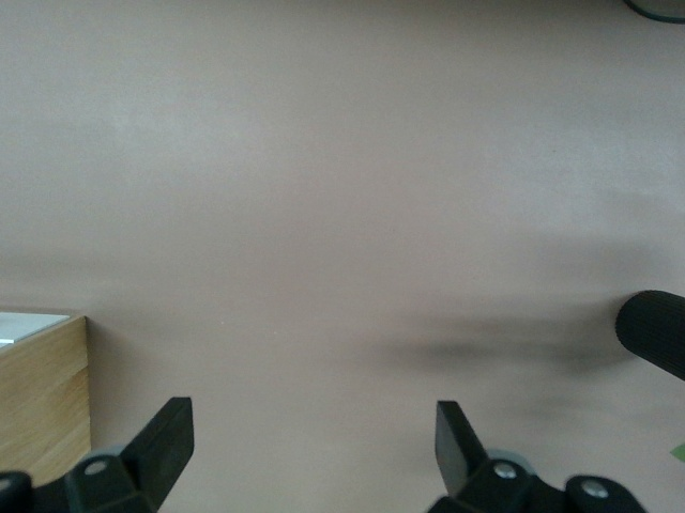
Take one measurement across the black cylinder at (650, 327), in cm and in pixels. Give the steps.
Actual span ≈ 9.8 cm
Endpoints: (650, 291), (650, 361)
Apparent span = 361 − 291 = 70 px
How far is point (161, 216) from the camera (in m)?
0.564
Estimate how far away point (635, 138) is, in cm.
54.9
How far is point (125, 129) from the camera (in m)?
0.546
